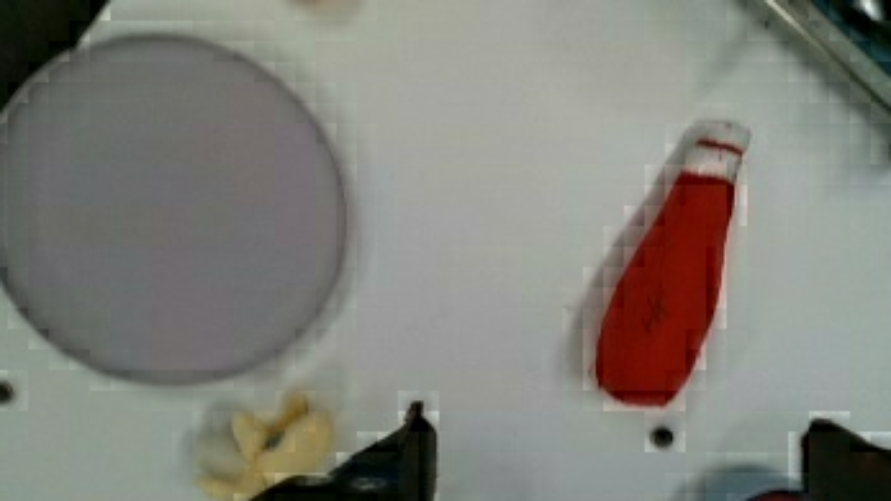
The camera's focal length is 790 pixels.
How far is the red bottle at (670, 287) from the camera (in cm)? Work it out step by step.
Actual span: about 20.1 cm
Opposite edges: (625, 402), (735, 125)
Span in the image = sqrt((735 - 625)^2 + (402 - 125)^2) = 298 px
Distance from the camera = focal length * actual span / span in the image = 790 * 20.1 / 298 = 53.3 cm
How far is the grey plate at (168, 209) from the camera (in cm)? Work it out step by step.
Actual span: about 22.6 cm
Opposite edges: (164, 37), (164, 381)
Span in the image = 381 - 37 = 344 px
Distance from the camera = focal length * actual span / span in the image = 790 * 22.6 / 344 = 51.9 cm
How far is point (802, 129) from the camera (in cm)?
53.6
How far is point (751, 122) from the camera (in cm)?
53.7
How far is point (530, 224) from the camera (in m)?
0.540
